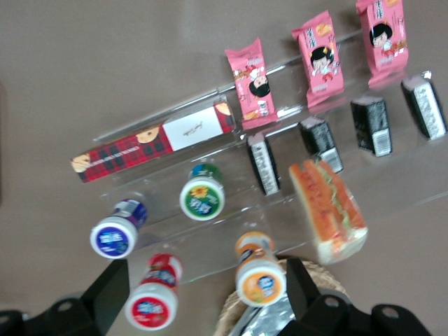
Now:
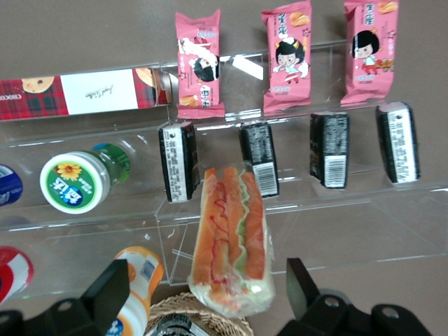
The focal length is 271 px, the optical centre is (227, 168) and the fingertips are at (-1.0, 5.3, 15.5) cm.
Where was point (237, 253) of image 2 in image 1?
[340, 216]
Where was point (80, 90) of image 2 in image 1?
[179, 132]
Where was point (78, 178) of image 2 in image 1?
[207, 195]
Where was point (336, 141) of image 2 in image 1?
[378, 120]
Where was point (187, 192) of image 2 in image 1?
[277, 185]
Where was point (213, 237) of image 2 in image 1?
[319, 211]
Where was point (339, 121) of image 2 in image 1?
[378, 105]
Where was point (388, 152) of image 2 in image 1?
[419, 119]
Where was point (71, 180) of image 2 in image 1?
[202, 197]
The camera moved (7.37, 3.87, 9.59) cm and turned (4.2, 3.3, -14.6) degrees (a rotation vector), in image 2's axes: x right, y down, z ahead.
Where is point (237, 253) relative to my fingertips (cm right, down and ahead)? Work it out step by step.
Same point in image 1: (340, 216)
Lens distortion: small
Corrected for the turn = (340, 216) rotated by (-4.2, -3.3, 14.6) degrees = (306, 261)
Disparity in x = 306 − 237 = 69 px
Pixels from centre = 306 − 227 = 79 px
Depth = (focal length × move right − pixels from centre × move ahead) / disparity = (271 × 7.37 − 79 × 9.59) / 69 = (1997.27 − 757.61) / 69 = 1239.66 / 69 = 18.0 cm
Right of the camera = (x − centre x) × depth / focal length = (237 − 227) × 18.0 / 271 = 0.7 cm
Down from the camera = (y − centre y) × depth / focal length = (253 − 168) × 18.0 / 271 = 5.6 cm
From the fingertips = (right, down, depth) − fingertips = (0.7, 5.6, 18.0) − (-1.0, 5.3, 15.5) = (1.7, 0.3, 2.5) cm
Between the fingers? no
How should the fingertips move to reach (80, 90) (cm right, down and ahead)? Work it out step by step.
Same point in image 1: (179, 132)
Lens distortion: small
Corrected for the turn = (179, 132) rotated by (-4.2, -3.3, 14.6) degrees = (172, 139)
Disparity in x = 172 − 80 = 92 px
Pixels from centre = 172 − 227 = -55 px
Depth = (focal length × move right − pixels from centre × move ahead) / disparity = (271 × 7.37 − (-55) × 9.59) / 92 = (1997.27 − (-527.45)) / 92 = 2524.72 / 92 = 27.4 cm
Right of the camera = (x − centre x) × depth / focal length = (80 − 227) × 27.4 / 271 = -14.9 cm
Down from the camera = (y − centre y) × depth / focal length = (90 − 168) × 27.4 / 271 = -7.9 cm
From the fingertips = (right, down, depth) − fingertips = (-14.9, -7.9, 27.4) − (-1.0, 5.3, 15.5) = (-13.9, -13.2, 11.9) cm
Between the fingers? no
